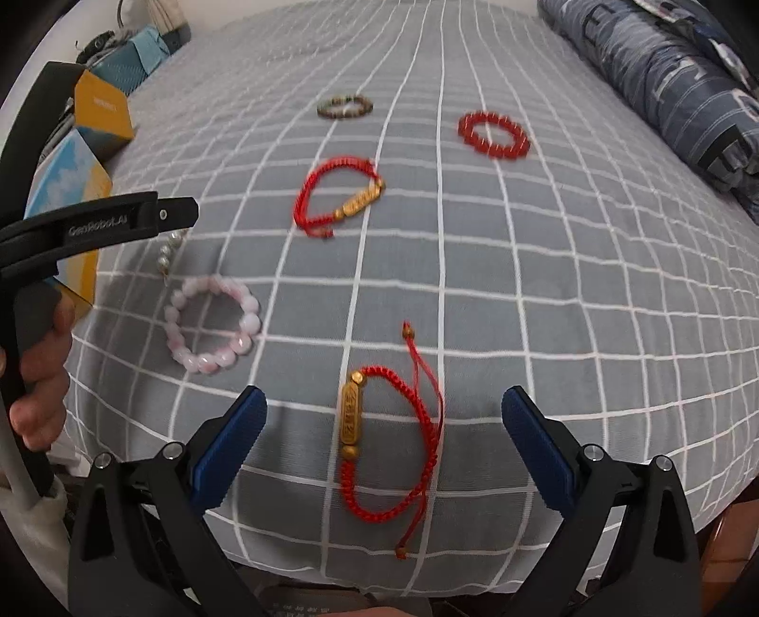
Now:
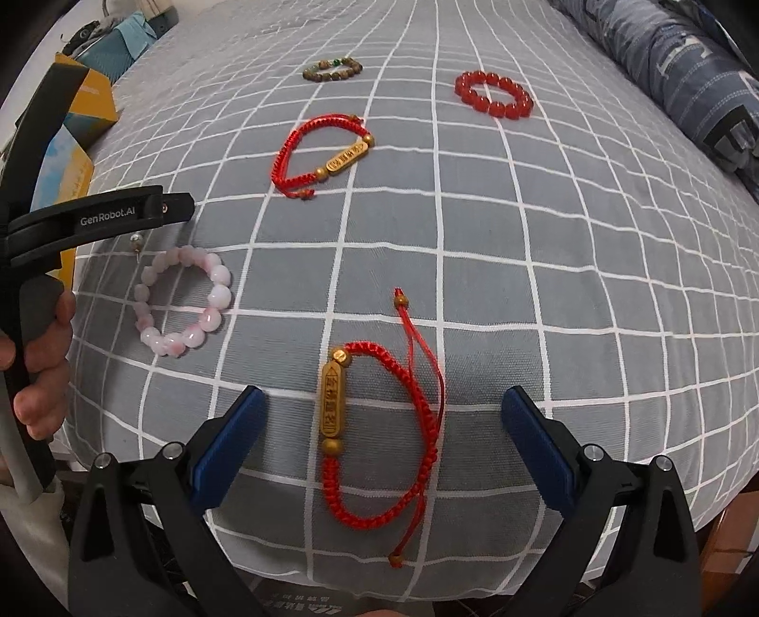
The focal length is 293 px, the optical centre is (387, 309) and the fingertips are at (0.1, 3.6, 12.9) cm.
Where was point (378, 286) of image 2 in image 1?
[389, 319]
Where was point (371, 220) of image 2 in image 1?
[383, 260]
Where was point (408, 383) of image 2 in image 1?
[414, 400]
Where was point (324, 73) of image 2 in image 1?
[338, 111]
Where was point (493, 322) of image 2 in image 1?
[486, 350]
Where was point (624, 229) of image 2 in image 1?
[610, 262]
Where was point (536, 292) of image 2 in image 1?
[525, 323]
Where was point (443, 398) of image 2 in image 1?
[443, 413]
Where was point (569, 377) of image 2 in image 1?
[552, 396]
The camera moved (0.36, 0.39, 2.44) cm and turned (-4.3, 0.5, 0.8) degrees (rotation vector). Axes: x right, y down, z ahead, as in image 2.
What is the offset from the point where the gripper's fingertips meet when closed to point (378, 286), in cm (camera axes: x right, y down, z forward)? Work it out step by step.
Match in image 1: (389, 319)
Lens distortion: small
With the camera's turn undone = (389, 319) rotated by (4.3, -0.5, -0.8) degrees = (386, 297)
Parallax in y = 297 - 286 = 11 px
Pixels from centre = 297 - 309 = -12 px
Depth = (focal length * move down - pixels from centre * move ahead) / parallax = (293 * 0.39 - (-12) * 2.44) / 11 = (114.27 - (-29.28)) / 11 = 143.55 / 11 = 13.1 cm
Right of the camera = (x - centre x) * depth / focal length = (378 - 387) * 13.1 / 293 = -0.4 cm
Down from the camera = (y - centre y) * depth / focal length = (286 - 309) * 13.1 / 293 = -1.0 cm
Offset = (right, down, depth) - fingertips = (-0.4, -1.0, 13.1) - (0.1, 3.6, 12.9) = (-0.5, -4.6, 0.2) cm
Between the fingers? no
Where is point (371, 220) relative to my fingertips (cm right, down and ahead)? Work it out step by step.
Match in image 1: (383, 260)
Lens distortion: too large to triangulate
Depth by eye ~ 14.4 cm
Right of the camera = (x - centre x) * depth / focal length = (371 - 387) * 14.4 / 293 = -0.8 cm
Down from the camera = (y - centre y) * depth / focal length = (220 - 309) * 14.4 / 293 = -4.4 cm
Offset = (right, down, depth) - fingertips = (-0.8, -4.4, 14.4) - (0.1, 3.6, 12.9) = (-0.9, -8.0, 1.5) cm
Between the fingers? no
